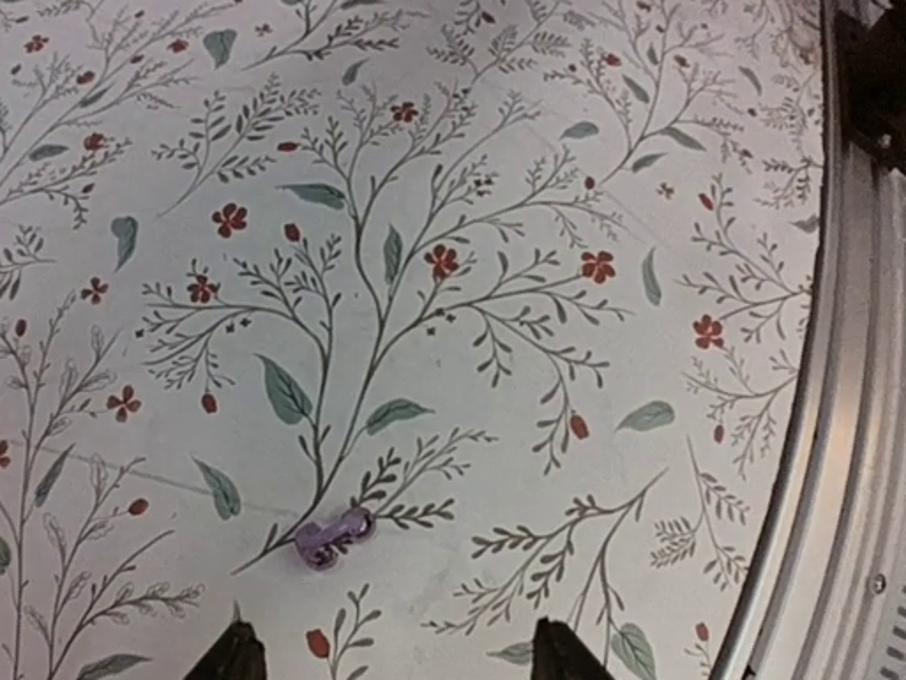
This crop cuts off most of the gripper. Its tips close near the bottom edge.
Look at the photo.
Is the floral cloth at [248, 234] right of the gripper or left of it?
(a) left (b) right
a

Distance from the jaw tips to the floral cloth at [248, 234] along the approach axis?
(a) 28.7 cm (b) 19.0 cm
b

